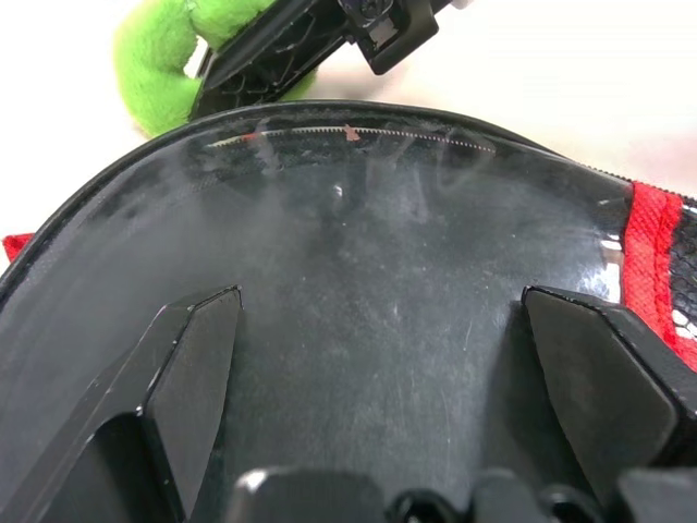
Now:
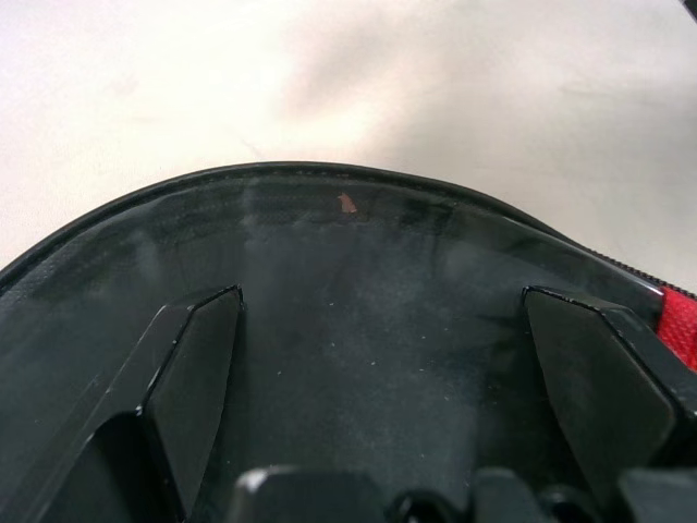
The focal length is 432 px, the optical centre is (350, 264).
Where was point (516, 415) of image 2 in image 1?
moved
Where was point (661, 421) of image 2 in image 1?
on the gripper
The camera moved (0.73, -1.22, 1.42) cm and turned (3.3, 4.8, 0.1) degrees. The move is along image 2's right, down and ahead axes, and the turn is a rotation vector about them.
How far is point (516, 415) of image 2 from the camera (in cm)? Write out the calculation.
Same point in image 1: it moved, so can't triangulate
Depth ≈ 9.3 cm
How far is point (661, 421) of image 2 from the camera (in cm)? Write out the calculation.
Same point in image 1: it moves with the camera, so can't triangulate
Depth ≈ 6.0 cm
